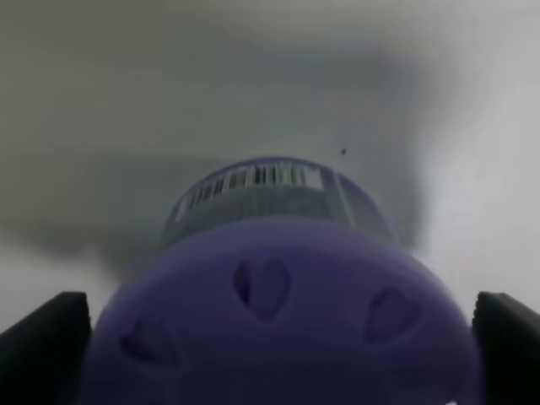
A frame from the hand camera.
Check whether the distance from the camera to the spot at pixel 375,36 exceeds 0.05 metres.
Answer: yes
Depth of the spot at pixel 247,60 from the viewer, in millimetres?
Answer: The depth is 119 millimetres.
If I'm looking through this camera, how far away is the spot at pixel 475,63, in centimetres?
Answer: It's about 12.1 centimetres away.
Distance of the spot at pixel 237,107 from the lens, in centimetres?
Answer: Somewhere near 12.3 centimetres.
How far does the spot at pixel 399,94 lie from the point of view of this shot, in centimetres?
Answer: Roughly 12.3 centimetres.
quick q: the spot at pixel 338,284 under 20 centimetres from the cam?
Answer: yes
